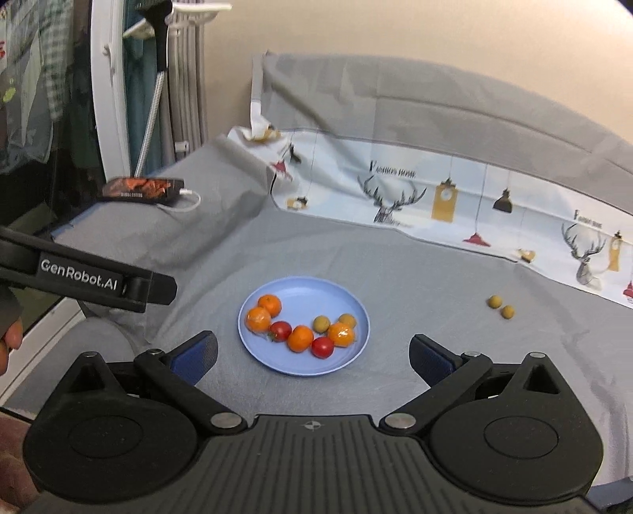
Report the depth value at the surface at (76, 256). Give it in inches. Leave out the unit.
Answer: 3.9
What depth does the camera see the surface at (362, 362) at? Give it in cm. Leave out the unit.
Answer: 39.8
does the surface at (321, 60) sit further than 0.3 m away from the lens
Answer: Yes
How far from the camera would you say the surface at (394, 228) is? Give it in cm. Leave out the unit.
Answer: 68.9
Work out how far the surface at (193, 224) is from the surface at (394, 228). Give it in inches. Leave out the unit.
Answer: 17.8
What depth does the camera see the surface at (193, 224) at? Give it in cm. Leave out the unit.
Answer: 47.7
